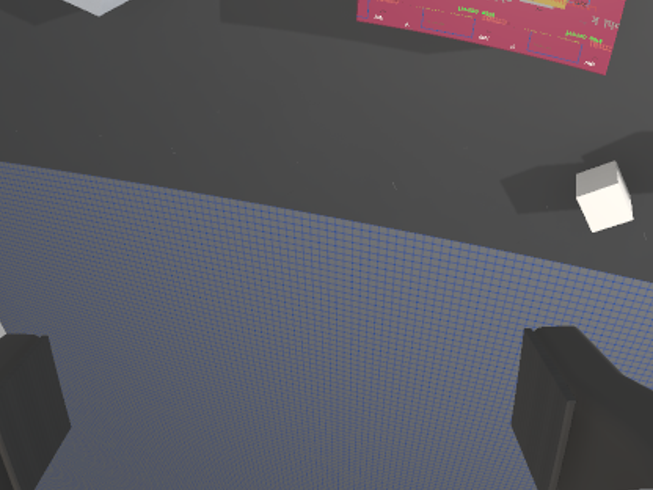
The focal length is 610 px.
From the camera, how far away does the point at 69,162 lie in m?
0.582

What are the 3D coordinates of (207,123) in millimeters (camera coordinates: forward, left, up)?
(498, 99, 102)

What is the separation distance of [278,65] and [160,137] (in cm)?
14.2

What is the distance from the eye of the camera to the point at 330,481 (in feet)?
7.783

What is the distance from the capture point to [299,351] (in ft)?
6.244

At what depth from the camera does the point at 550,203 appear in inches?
17.21

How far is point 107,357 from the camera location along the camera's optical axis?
7.729ft

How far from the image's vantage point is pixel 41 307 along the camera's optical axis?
2.306 m

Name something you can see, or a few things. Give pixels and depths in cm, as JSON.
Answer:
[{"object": "block", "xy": [603, 197], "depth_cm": 38.4}]

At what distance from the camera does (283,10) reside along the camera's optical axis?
414 millimetres

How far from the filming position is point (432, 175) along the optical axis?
45.8cm

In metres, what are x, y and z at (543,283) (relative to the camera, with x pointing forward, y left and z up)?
(1.433, -0.533, -0.091)
